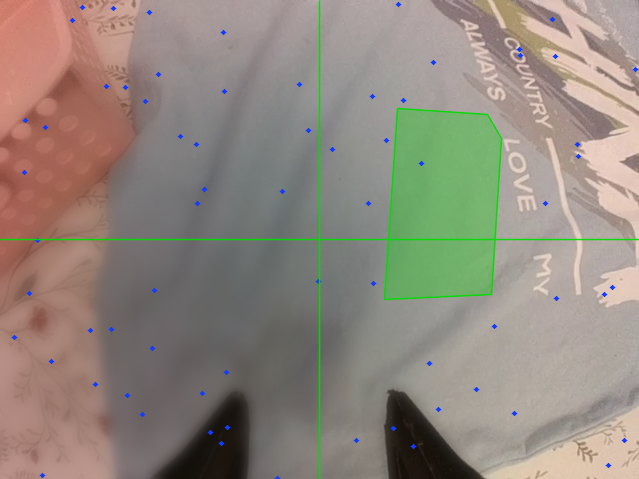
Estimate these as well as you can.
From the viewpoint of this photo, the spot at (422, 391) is 14 centimeters away.
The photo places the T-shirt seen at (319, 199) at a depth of 16 centimeters.
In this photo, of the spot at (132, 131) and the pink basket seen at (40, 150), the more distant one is the spot at (132, 131).
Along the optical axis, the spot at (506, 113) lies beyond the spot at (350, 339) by 2 centimeters.
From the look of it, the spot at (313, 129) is 17 centimeters from the camera.
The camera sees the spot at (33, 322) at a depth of 15 centimeters.
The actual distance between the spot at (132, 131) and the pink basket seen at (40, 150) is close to 5 centimeters.
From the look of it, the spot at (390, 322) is 15 centimeters from the camera.
